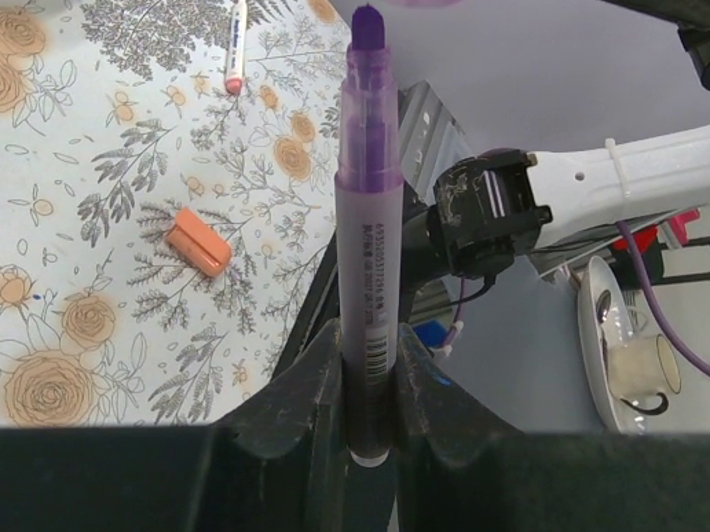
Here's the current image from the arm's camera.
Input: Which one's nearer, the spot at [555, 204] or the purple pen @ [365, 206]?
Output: purple pen @ [365, 206]
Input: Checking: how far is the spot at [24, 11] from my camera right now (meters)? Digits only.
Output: 0.319
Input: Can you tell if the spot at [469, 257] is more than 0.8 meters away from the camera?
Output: No
